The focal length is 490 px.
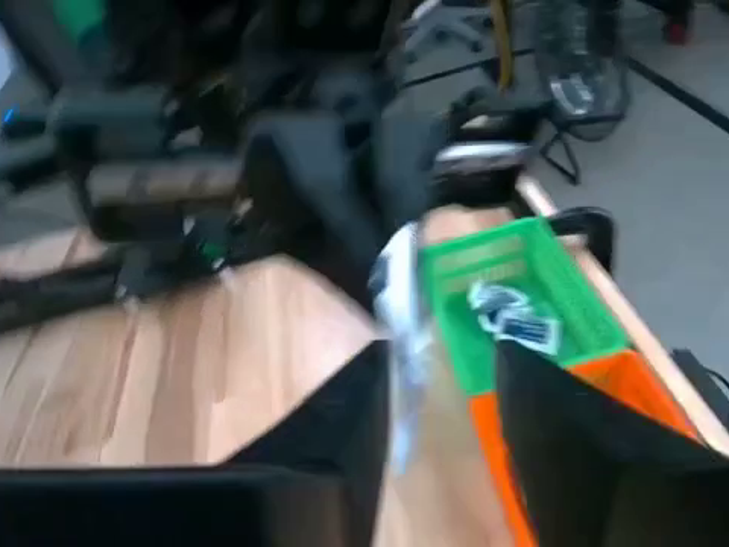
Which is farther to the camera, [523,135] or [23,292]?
[23,292]

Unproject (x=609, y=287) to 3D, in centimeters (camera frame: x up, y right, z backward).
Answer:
(-1.2, 21.0, -40.4)

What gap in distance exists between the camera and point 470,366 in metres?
0.38

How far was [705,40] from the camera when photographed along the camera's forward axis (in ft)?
7.84

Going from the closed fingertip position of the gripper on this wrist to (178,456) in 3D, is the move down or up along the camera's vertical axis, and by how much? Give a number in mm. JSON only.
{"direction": "down", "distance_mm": 127}

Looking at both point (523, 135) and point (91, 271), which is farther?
point (91, 271)

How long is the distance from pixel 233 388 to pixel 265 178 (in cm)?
31.3

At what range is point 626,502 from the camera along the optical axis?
0.05 m

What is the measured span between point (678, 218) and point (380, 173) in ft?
5.81

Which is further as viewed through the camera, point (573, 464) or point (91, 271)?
point (91, 271)

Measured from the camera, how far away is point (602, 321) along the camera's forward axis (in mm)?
329

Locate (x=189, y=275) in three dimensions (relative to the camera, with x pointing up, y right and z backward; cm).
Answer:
(-0.2, -18.8, -54.8)

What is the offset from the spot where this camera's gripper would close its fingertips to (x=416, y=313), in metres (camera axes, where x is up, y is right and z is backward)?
(0.007, -0.004, -0.033)

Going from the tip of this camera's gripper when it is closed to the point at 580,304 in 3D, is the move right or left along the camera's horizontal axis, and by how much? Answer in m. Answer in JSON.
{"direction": "right", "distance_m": 0.142}

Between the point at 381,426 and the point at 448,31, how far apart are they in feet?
11.35

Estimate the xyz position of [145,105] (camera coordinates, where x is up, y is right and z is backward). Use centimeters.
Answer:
(5.6, -7.2, -16.8)

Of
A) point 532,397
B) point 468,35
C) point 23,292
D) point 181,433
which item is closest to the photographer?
point 532,397

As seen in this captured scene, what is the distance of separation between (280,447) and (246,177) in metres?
0.12

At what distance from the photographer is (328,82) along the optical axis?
0.614ft

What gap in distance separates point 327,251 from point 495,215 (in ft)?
1.27

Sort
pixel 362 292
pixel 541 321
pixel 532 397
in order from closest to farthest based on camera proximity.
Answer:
pixel 532 397 < pixel 362 292 < pixel 541 321

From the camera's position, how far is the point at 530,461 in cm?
8.1

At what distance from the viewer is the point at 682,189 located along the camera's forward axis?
167.2 centimetres

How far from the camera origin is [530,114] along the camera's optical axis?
207 mm

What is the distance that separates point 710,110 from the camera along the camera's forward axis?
1.97 meters

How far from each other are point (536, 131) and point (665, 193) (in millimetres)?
1794

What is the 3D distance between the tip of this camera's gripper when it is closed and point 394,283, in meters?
0.04
